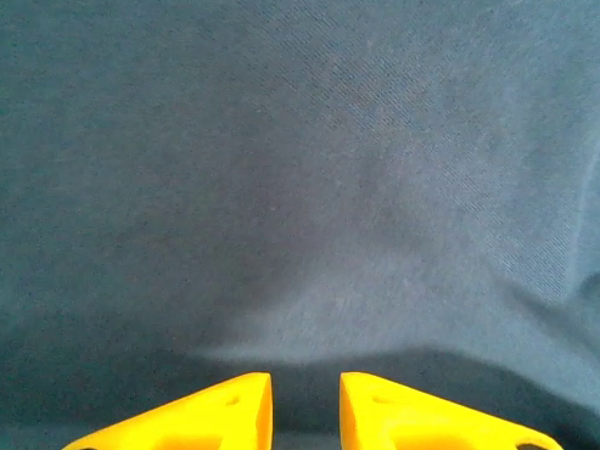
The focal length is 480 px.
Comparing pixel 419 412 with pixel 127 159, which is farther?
pixel 127 159

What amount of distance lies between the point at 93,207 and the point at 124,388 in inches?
1.60

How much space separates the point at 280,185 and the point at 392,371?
63 mm

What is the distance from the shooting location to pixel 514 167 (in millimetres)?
133

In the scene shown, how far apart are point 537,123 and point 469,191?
27 mm

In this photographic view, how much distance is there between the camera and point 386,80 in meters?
0.11

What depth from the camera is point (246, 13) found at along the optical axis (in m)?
0.10

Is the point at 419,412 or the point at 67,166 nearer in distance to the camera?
the point at 419,412

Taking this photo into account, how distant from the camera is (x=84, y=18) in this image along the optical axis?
0.283 feet

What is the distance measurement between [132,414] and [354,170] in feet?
0.25

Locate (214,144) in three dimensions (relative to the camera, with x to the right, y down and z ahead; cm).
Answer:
(-1.8, -1.7, 10.1)

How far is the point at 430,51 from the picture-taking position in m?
0.11

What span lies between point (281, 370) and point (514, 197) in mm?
80

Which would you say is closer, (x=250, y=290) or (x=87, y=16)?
(x=87, y=16)

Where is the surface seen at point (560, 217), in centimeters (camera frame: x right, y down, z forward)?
(7.6, -0.2, 13.7)

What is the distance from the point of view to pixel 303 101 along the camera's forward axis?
106mm

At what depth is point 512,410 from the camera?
14.5 centimetres

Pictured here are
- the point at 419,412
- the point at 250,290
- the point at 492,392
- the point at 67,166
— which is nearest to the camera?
the point at 419,412

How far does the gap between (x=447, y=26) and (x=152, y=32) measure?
0.225 ft

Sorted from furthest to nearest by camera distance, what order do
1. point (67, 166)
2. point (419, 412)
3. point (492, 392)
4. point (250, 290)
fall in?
point (492, 392) > point (250, 290) > point (67, 166) > point (419, 412)

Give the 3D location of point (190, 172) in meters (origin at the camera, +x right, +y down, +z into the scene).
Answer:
(-0.023, -0.011, 0.101)

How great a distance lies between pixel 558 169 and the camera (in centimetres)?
13.3

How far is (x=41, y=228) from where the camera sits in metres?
0.09
